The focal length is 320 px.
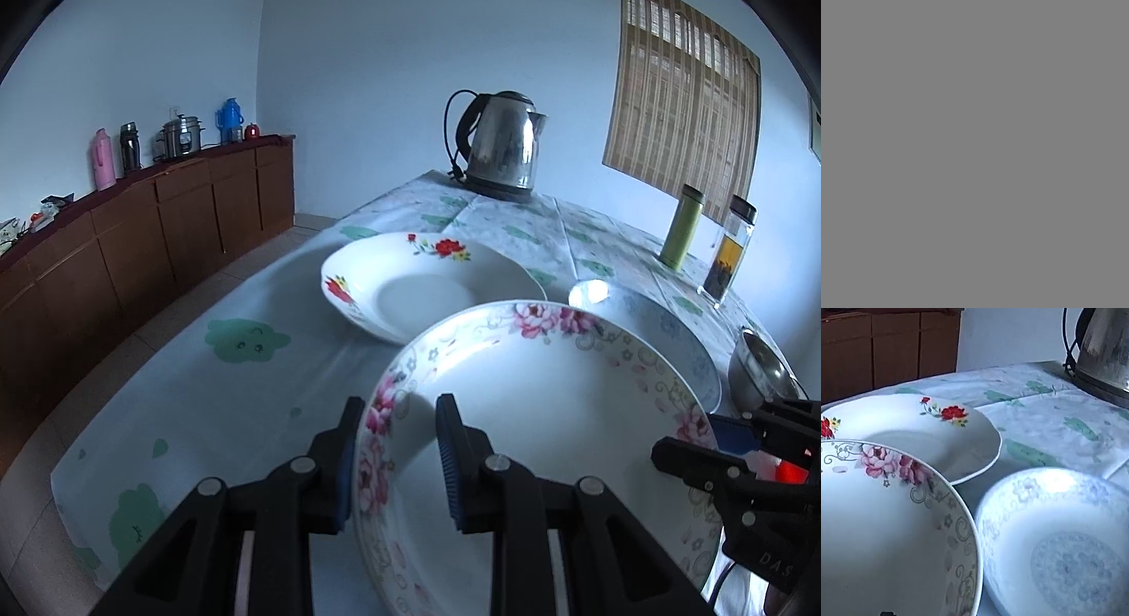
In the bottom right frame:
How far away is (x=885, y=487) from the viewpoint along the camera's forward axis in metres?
0.172

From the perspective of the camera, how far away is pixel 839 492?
0.568 feet

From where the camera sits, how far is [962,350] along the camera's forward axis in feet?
8.253

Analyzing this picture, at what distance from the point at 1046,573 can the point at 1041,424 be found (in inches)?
9.80

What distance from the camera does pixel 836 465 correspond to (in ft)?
0.585

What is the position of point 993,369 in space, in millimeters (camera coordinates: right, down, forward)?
(41, -186, 609)

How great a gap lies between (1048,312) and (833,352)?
1.378 meters

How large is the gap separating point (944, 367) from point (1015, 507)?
2.443 m

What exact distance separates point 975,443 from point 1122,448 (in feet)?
0.753

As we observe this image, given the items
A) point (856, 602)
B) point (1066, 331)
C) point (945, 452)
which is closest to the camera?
point (856, 602)

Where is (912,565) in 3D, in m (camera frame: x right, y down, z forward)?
(-0.029, 0.048, 0.140)

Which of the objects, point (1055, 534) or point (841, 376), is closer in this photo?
point (1055, 534)

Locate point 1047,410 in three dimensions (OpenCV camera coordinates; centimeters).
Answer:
(10.8, -8.0, 45.9)

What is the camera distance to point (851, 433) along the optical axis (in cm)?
30.0

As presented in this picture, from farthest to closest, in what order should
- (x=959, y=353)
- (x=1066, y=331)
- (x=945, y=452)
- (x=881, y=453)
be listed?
1. (x=959, y=353)
2. (x=1066, y=331)
3. (x=945, y=452)
4. (x=881, y=453)

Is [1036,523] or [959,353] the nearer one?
[1036,523]

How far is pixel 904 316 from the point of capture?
1999 mm

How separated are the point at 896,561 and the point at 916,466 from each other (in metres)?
0.052

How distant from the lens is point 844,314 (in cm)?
167.9

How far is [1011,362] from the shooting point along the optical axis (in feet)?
7.407

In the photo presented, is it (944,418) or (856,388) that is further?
(856,388)

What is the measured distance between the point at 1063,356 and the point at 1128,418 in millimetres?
1588

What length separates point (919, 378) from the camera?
2364mm
